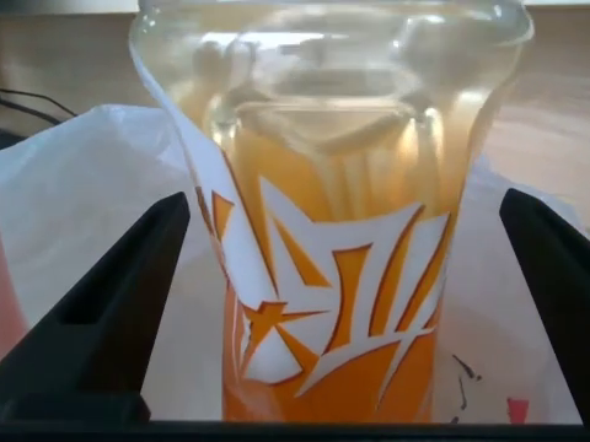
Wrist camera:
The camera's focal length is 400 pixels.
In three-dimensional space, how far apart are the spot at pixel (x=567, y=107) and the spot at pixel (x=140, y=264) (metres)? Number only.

0.327

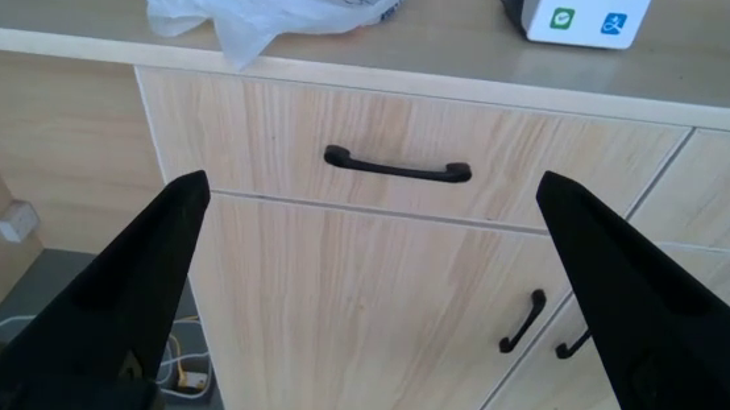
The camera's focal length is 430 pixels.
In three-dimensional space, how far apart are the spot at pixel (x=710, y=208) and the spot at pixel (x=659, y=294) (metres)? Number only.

0.438

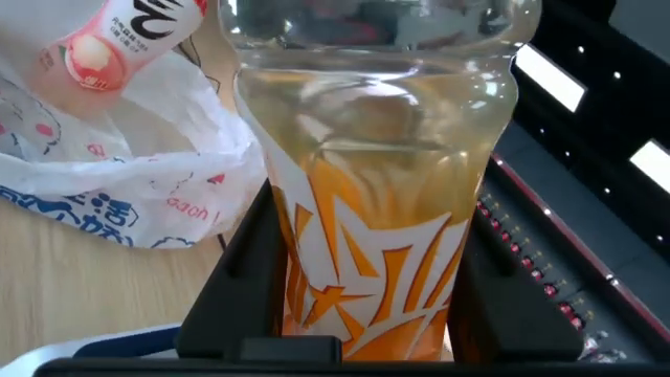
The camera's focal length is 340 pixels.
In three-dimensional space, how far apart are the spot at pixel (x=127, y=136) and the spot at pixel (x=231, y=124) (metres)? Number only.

0.117

